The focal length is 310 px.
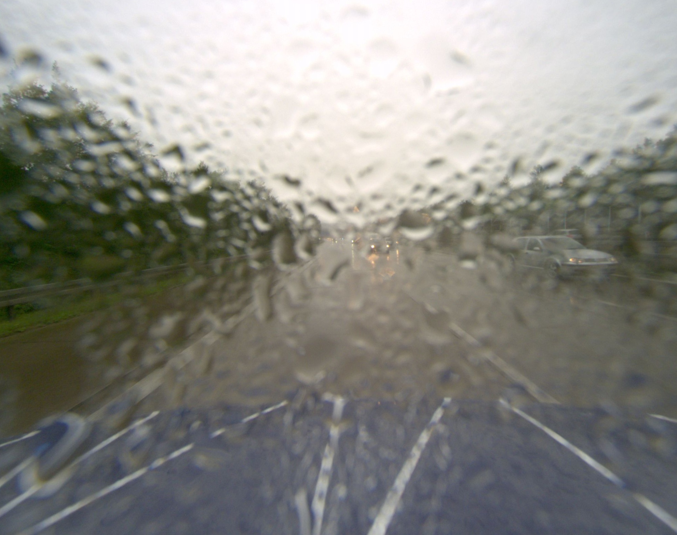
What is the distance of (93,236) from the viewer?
14226 mm

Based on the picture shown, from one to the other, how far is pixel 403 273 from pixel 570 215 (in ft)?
155

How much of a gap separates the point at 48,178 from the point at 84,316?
8.22m

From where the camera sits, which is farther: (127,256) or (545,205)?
(545,205)

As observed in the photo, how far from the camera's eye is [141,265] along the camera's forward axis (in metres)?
15.2

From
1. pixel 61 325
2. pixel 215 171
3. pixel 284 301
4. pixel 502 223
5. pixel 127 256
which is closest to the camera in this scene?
pixel 61 325

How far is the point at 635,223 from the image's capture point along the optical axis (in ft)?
122

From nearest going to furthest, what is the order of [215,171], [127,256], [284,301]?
1. [284,301]
2. [127,256]
3. [215,171]

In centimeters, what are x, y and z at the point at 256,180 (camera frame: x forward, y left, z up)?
(4265, 1143, 1212)

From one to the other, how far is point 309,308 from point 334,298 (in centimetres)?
105

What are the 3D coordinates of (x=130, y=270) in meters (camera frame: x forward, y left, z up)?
(14.88, 9.85, -0.13)

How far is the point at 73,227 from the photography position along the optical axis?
13716mm

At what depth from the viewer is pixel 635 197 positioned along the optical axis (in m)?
37.0

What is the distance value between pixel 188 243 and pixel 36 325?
50.5ft

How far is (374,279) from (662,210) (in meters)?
42.0

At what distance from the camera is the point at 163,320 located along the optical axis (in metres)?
7.06

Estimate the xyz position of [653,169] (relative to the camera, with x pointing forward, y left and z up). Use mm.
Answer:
(35985, -37842, 11800)

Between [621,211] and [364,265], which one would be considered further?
[621,211]

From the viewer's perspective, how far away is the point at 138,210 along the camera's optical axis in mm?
17097

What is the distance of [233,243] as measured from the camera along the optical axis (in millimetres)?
32865

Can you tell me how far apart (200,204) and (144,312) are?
16.9 m

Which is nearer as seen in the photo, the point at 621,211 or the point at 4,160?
the point at 4,160

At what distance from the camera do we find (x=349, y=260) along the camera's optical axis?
2443cm
